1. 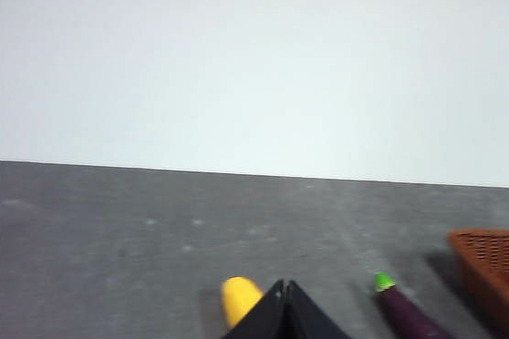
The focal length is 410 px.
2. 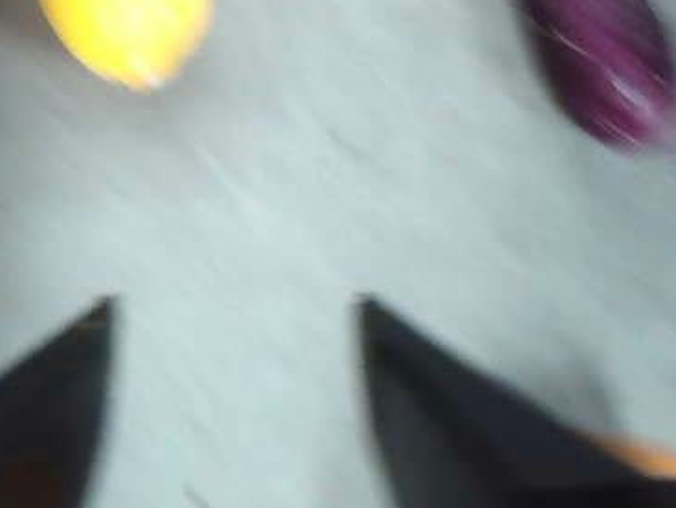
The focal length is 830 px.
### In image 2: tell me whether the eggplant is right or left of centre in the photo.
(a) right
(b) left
(a) right

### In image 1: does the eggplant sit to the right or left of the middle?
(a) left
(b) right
(b) right

